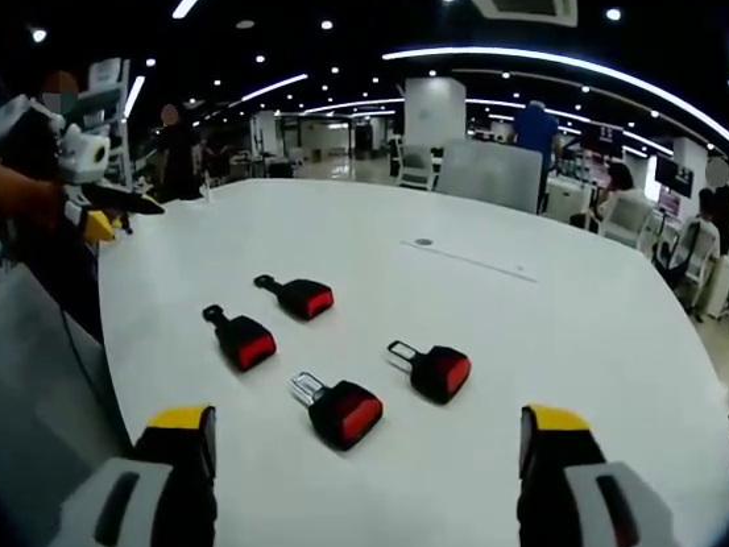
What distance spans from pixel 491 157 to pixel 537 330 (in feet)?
3.168

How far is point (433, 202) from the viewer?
3.169 ft

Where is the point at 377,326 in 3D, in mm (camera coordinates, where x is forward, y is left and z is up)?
(338, -16, -65)

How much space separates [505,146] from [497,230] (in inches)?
22.13

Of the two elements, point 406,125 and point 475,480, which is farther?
point 406,125

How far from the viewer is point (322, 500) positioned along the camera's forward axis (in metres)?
0.150

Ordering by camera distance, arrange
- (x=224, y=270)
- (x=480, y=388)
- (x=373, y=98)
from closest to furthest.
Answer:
1. (x=480, y=388)
2. (x=224, y=270)
3. (x=373, y=98)

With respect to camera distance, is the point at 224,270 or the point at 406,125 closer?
the point at 224,270

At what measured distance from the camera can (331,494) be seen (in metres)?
0.154

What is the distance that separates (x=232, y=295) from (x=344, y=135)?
6572 millimetres

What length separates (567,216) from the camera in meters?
2.296

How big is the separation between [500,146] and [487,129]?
5855mm

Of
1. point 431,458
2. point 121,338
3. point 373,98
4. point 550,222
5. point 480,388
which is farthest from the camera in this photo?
point 373,98

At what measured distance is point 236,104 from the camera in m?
5.259

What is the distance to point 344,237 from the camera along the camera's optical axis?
62.0cm

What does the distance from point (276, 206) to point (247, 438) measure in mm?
869

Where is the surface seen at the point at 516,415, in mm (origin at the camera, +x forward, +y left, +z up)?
(208, -143, -131)

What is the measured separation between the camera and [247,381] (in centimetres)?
25.2

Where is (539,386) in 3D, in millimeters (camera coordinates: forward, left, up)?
(235, -187, -117)

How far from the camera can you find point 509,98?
472.7 centimetres

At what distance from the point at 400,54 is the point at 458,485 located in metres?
5.540

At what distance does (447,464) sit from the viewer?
6.87 inches

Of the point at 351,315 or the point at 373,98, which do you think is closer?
the point at 351,315
